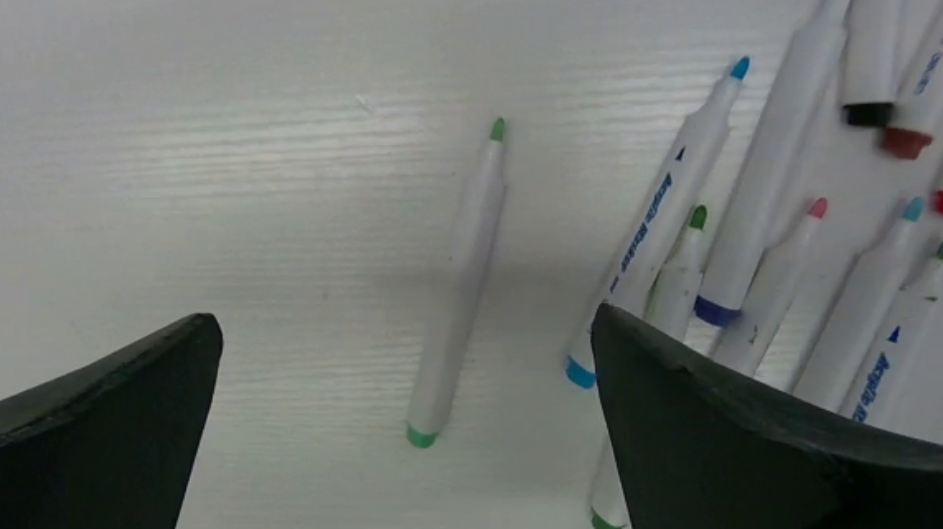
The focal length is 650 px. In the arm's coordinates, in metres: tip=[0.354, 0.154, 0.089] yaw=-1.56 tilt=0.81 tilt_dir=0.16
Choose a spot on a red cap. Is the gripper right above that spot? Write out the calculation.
Red cap: pixel (905, 145)
Where the gripper would land: (447, 282)
Gap right in the picture ≈ 0.137 m
Gap up in the picture ≈ 0.043 m
Picture right, in the arm's axes = (cos(yaw), sin(yaw)) = (cos(-1.56), sin(-1.56)) = (0.011, -1.000)
Picture up, in the arm's axes = (-sin(yaw), cos(yaw)) = (1.000, 0.011)
Move = gap right × picture right + gap up × picture up = 0.137 × (0.011, -1.000) + 0.043 × (1.000, 0.011) = (0.045, -0.137) m
Goal = tip + move = (0.354, 0.154) + (0.045, -0.137) = (0.399, 0.017) m
Length of the move = √(0.045² + (-0.137)²) = 0.144 m
Lined up (within 0.02 m)? 0.144 ≥ 0.02, so no
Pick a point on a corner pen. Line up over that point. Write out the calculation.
Corner pen: pixel (477, 220)
Where the gripper would land: (447, 282)
Gap right in the picture ≈ 0.010 m
Gap up in the picture ≈ 0.022 m
Picture right, in the arm's axes = (cos(yaw), sin(yaw)) = (cos(-1.56), sin(-1.56)) = (0.011, -1.000)
Picture up, in the arm's axes = (-sin(yaw), cos(yaw)) = (1.000, 0.011)
Move = gap right × picture right + gap up × picture up = 0.010 × (0.011, -1.000) + 0.022 × (1.000, 0.011) = (0.022, -0.010) m
Goal = tip + move = (0.354, 0.154) + (0.022, -0.010) = (0.376, 0.144) m
Length of the move = √(0.022² + (-0.010)²) = 0.024 m
Lined up before the move (within 0.02 m)? 0.024 ≥ 0.02, so no
